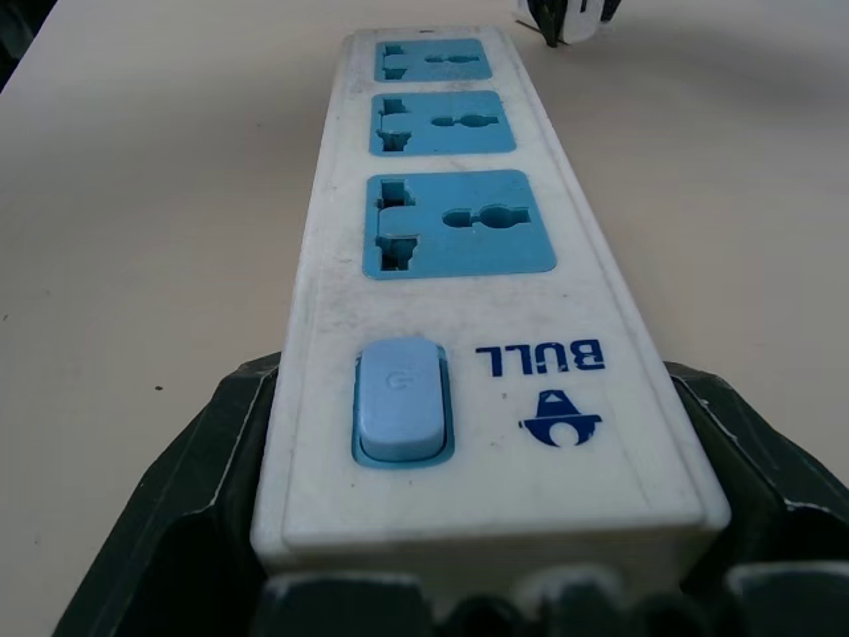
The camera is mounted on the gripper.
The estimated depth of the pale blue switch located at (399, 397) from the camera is 66 millimeters.
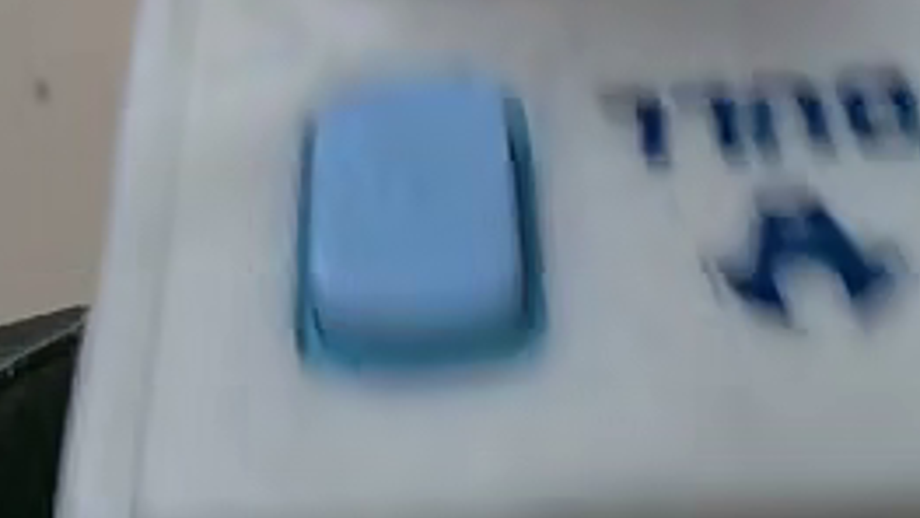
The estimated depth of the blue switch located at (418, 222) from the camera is 74 millimeters.
